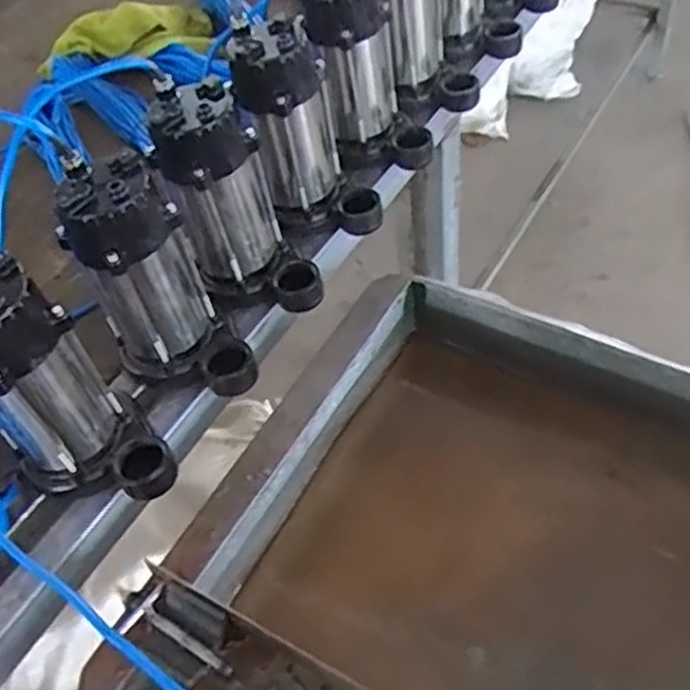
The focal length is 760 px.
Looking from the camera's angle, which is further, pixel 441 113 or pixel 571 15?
pixel 571 15

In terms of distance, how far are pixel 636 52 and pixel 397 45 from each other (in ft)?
5.469

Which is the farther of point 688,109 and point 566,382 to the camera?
point 688,109

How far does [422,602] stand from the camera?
83.3 centimetres

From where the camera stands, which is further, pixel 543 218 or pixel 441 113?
pixel 543 218

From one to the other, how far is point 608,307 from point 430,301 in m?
1.231

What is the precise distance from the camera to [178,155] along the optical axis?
2.481ft

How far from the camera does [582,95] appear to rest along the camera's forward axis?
2.512 m

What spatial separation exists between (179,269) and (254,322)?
0.121 metres

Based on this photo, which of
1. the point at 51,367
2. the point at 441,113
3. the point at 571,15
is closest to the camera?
the point at 51,367

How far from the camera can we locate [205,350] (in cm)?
80.9

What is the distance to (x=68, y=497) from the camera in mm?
745

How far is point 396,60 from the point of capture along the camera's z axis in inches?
40.55

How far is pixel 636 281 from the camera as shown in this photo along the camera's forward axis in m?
1.960

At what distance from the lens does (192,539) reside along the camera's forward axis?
704mm

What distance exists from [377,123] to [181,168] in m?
0.357

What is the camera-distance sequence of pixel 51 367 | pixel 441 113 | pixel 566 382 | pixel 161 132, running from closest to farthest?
pixel 51 367, pixel 161 132, pixel 566 382, pixel 441 113

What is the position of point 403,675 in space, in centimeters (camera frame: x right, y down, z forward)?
(6.0, 33.8, 77.5)

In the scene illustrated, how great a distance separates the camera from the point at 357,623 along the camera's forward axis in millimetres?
797

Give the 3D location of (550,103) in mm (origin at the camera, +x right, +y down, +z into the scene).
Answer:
(674, -793, 2489)

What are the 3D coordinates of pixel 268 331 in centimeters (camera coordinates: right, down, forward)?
(-8.9, -1.5, 88.4)

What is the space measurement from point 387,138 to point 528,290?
3.668ft

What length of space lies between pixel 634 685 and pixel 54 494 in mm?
591
